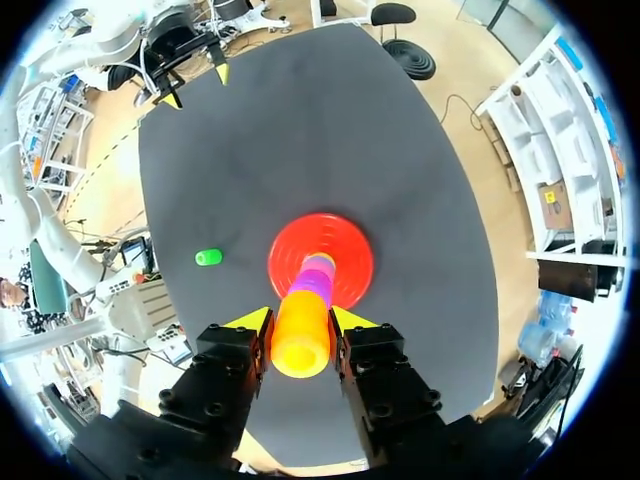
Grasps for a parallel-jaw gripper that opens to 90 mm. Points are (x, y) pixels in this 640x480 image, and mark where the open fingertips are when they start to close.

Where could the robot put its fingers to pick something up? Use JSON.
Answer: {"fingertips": [[209, 244], [212, 268]]}

